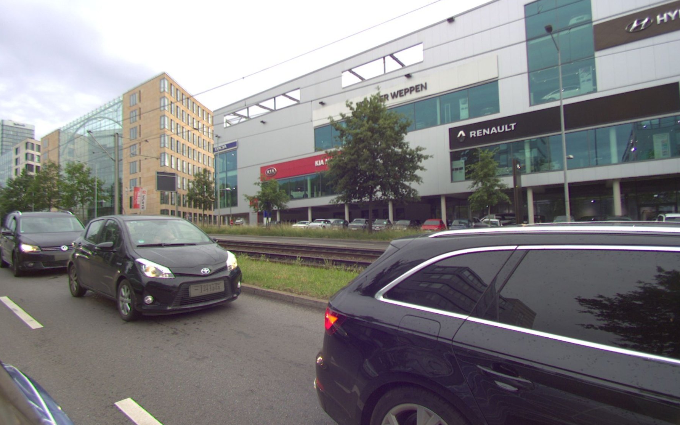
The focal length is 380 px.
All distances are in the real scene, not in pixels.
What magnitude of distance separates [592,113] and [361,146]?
18241 millimetres

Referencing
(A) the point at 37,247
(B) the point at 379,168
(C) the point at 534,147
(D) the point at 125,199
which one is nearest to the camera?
(A) the point at 37,247

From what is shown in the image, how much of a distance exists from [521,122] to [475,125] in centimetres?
395

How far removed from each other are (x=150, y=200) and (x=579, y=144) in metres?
69.7

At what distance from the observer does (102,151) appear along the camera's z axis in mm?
27568

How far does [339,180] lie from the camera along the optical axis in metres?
30.2

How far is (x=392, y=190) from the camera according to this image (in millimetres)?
29822

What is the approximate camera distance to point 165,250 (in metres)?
5.66

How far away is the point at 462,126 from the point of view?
3543 cm

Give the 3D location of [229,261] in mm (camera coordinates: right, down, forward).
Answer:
(-1751, 755, 6031)

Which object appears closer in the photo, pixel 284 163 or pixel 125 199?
pixel 284 163

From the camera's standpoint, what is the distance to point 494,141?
33641 mm

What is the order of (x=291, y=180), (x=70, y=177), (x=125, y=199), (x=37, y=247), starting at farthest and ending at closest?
1. (x=125, y=199)
2. (x=70, y=177)
3. (x=291, y=180)
4. (x=37, y=247)

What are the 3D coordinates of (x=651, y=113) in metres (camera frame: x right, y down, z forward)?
(22.14, -6.84, 26.97)

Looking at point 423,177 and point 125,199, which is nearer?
point 423,177

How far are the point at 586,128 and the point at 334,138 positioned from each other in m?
19.6

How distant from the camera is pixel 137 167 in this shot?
76242 mm

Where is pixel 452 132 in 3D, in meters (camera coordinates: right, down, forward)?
(10.69, -7.44, 36.06)

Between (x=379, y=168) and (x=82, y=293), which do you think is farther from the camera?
(x=379, y=168)

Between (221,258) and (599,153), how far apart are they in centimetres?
3211

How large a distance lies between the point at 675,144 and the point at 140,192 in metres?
73.3

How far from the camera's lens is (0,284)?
8.63m

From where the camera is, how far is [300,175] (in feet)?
160
